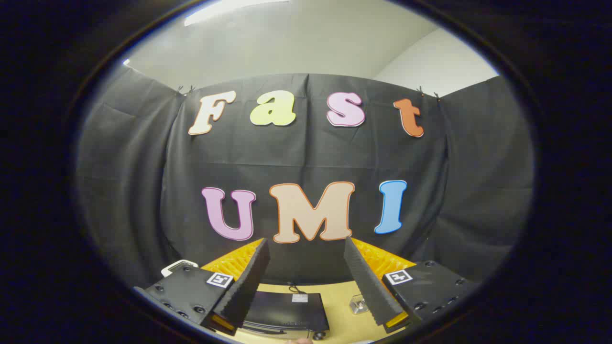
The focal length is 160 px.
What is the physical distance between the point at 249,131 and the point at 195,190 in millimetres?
450

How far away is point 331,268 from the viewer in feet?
2.174

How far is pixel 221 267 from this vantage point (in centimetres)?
7.6

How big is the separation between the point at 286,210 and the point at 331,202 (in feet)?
0.639

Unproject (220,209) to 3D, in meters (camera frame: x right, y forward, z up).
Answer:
(-0.430, 0.653, -0.171)

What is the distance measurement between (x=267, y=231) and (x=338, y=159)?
0.481 m

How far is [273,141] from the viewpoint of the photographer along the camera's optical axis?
667mm

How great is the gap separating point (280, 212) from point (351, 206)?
311mm

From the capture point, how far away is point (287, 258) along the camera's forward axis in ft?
2.158

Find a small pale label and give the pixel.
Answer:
(300,298)

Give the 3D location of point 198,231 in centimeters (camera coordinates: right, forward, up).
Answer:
(-60.5, 64.8, -33.4)

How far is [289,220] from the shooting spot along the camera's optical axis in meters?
0.654

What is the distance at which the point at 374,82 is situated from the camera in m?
0.695

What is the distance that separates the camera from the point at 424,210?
0.674 meters

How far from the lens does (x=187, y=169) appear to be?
655mm
